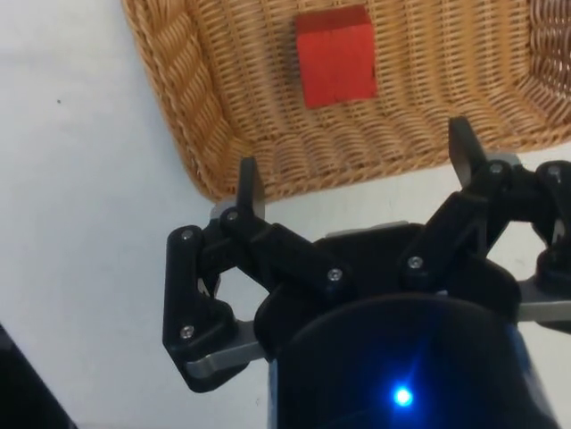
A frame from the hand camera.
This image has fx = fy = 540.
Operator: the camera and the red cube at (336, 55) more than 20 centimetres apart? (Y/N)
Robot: Y
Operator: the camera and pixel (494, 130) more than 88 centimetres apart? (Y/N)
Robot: N
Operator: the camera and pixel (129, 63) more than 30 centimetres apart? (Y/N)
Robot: Y
